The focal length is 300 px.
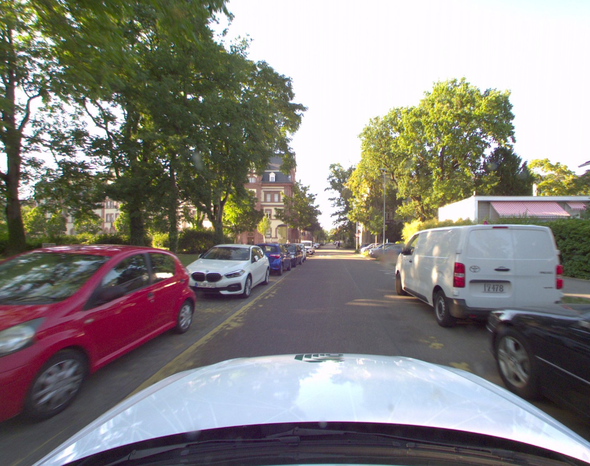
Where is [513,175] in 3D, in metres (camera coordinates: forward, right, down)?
(39.41, 30.40, -7.84)

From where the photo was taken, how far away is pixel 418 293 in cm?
655

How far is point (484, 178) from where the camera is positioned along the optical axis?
3667 centimetres

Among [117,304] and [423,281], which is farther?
[423,281]

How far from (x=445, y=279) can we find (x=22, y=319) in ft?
18.4

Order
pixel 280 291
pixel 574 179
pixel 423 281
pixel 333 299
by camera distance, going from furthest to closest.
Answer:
pixel 574 179, pixel 280 291, pixel 333 299, pixel 423 281

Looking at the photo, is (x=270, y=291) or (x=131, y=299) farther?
(x=270, y=291)

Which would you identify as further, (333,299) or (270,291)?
(270,291)

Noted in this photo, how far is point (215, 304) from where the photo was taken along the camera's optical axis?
24.2 feet

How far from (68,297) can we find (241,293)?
17.2 feet

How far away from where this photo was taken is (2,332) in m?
2.54

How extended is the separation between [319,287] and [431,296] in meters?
4.92

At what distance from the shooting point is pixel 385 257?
83.4ft

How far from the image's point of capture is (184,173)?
14738 mm

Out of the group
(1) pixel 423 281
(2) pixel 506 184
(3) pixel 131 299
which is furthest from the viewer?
(2) pixel 506 184

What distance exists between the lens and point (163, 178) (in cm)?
1838

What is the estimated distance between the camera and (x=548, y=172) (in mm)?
53118

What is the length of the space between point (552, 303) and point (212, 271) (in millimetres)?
6848

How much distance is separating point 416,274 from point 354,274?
749cm

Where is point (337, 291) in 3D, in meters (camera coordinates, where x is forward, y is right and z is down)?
(9.20, 1.36, 1.82)

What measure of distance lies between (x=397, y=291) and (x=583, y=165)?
15.9 metres

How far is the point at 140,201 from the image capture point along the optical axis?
48.9 feet

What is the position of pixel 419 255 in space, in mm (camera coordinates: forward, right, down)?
(6648, 2883, 507)
